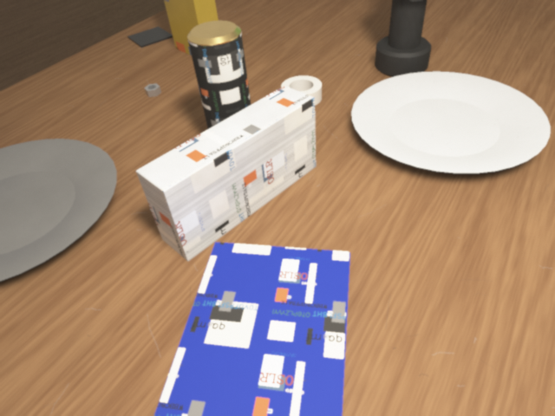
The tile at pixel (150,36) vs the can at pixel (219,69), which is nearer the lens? The can
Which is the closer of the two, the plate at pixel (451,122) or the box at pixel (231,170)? The box
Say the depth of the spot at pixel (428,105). About 52.7 cm
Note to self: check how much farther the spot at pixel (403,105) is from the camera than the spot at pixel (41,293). About 16.6 cm
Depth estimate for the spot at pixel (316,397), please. About 27.2 cm
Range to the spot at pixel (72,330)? About 33.6 cm
